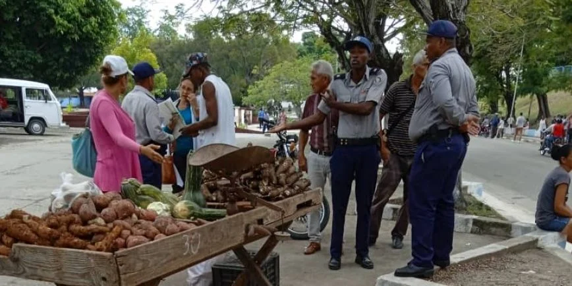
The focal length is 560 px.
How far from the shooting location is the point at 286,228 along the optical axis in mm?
3953

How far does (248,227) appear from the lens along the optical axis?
3.10 meters

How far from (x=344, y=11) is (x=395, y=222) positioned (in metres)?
7.19

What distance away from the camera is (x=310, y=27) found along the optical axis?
603 inches

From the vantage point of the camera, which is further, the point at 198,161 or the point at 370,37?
the point at 370,37

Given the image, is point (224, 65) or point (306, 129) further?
point (224, 65)

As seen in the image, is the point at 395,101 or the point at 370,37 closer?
the point at 395,101

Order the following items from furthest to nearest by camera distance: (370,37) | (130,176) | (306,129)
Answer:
1. (370,37)
2. (306,129)
3. (130,176)

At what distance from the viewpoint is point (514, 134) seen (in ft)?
124

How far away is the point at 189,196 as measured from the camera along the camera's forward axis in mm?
3500

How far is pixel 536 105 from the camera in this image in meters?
58.3

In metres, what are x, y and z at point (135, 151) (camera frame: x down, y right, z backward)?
(0.06, -1.01, -3.73)

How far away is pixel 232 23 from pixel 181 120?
866 centimetres

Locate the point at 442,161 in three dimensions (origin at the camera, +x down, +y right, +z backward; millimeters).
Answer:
(143, 1191, -4234)

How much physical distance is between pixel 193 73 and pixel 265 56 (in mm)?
53533

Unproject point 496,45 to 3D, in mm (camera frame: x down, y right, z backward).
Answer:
(-3911, 8472, -22391)

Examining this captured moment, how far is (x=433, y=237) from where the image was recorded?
468 centimetres

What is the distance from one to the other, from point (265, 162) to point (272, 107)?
47484 mm

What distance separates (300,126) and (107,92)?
1.75 meters

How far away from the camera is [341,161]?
5.00 metres

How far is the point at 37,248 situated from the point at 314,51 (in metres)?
58.4

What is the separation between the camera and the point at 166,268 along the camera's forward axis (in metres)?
2.45

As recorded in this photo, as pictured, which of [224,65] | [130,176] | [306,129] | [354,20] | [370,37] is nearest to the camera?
[130,176]
